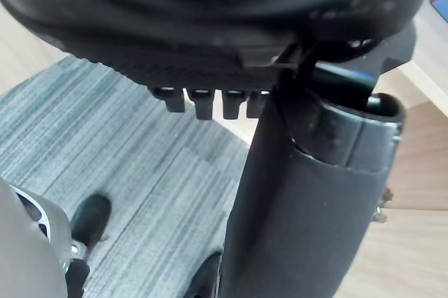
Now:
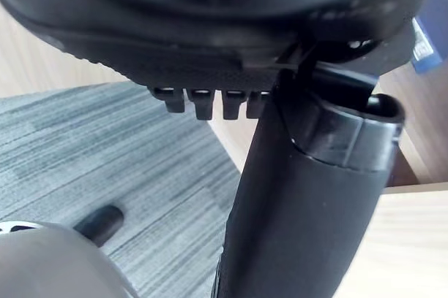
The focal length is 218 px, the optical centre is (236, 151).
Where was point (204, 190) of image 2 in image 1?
[184, 150]
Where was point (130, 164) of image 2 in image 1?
[96, 153]
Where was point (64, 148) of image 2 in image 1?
[22, 163]
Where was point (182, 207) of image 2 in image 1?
[168, 174]
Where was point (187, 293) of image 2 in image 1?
[206, 244]
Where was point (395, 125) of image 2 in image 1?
on the gripper
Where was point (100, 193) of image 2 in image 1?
[80, 191]
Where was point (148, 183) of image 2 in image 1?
[123, 164]
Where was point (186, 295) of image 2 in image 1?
[205, 246]
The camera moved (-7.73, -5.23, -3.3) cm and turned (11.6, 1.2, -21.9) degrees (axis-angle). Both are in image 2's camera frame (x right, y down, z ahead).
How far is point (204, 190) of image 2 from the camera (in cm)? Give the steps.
In image 1: (184, 150)
Lens distortion: small
With the camera's turn undone = (184, 150) rotated by (-11.6, -1.2, 21.9) degrees = (174, 173)
Parallax in x = 174 - 204 = -30 px
Pixels from centre = 174 - 236 = -62 px
Depth = (focal length · move right - pixels from centre · move ahead) / parallax = (218 · (-7.73) - (-62) · (-3.3)) / (-30) = (-1685.14 - 204.6) / (-30) = -1889.74 / (-30) = 63.0 cm
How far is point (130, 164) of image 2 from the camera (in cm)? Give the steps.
In image 1: (96, 153)
Lens distortion: small
With the camera's turn undone = (96, 153) rotated by (-11.6, -1.2, 21.9) degrees = (91, 142)
Parallax in x = 91 - 130 = -39 px
Pixels from centre = 91 - 236 = -145 px
Depth = (focal length · move right - pixels from centre · move ahead) / parallax = (218 · (-7.73) - (-145) · (-3.3)) / (-39) = (-1685.14 - 478.5) / (-39) = -2163.64 / (-39) = 55.5 cm
